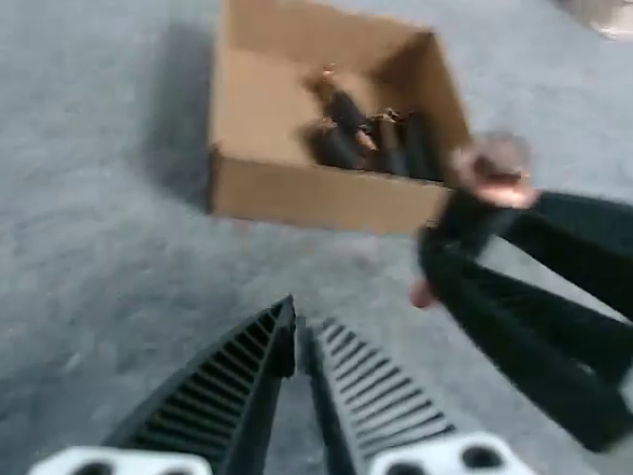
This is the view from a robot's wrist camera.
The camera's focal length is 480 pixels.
i need the depth for the spot at 387,138
(Unit: centimetres) Format: JSON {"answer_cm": 32.0}
Need depth of the spot at 314,10 from the camera. (Unit: centimetres) Format: JSON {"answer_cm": 32.7}
If you stretched a string from the spot at 461,245 straight to the spot at 598,44, how long would it be, in centimetres? Format: JSON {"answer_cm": 51.2}
